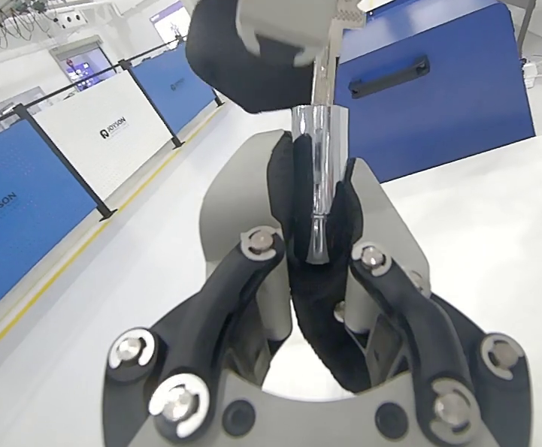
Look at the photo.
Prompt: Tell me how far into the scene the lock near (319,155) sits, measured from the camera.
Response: ~11.2 cm

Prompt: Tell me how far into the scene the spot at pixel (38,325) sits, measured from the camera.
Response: ~240.7 cm

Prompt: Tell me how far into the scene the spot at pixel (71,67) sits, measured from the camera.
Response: ~506.1 cm

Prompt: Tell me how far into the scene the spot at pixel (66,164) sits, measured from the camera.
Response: ~335.3 cm

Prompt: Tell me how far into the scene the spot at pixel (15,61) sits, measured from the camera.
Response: ~476.8 cm

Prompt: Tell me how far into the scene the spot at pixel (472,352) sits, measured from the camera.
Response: ~7.4 cm

